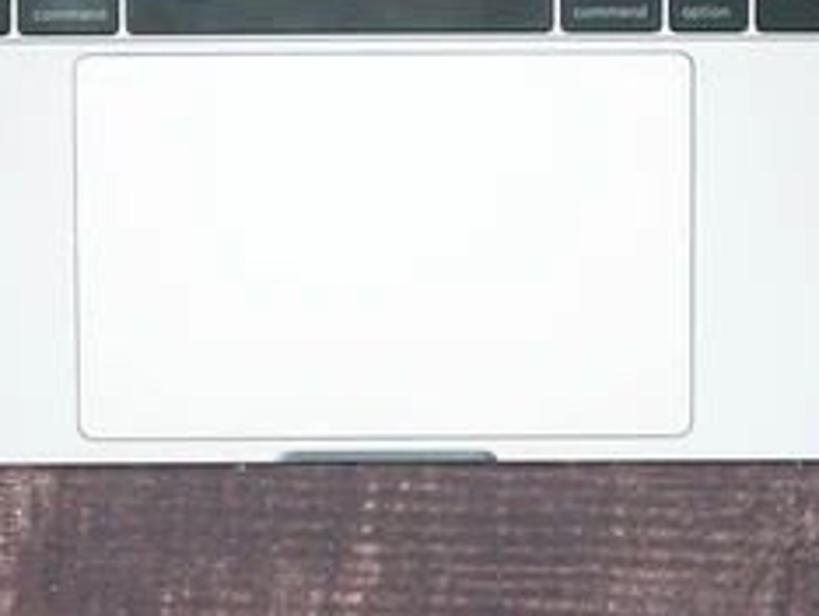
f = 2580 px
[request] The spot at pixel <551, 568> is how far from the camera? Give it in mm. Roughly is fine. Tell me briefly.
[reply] Estimated at 589 mm.
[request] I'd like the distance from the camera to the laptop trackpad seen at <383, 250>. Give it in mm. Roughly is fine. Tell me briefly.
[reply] 561 mm from the camera.
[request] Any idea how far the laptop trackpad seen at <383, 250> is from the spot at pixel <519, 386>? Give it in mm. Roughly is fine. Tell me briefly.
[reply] It's about 42 mm.
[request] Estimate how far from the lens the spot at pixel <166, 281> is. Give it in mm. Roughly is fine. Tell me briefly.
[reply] It's roughly 561 mm from the lens.
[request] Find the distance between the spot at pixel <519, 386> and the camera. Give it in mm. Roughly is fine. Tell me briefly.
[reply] About 565 mm from the camera.
